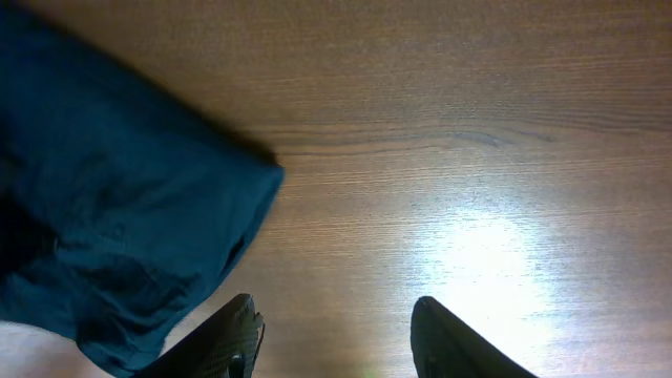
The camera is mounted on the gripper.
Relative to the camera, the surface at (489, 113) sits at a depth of 0.31 metres.
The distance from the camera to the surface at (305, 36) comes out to 0.29 metres.
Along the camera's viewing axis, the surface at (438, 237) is 0.35 metres out.
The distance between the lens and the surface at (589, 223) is 0.34 metres.
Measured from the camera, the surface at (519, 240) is 0.35 metres away.
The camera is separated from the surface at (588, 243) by 0.35 metres.
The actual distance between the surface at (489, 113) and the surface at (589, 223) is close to 0.16 metres.
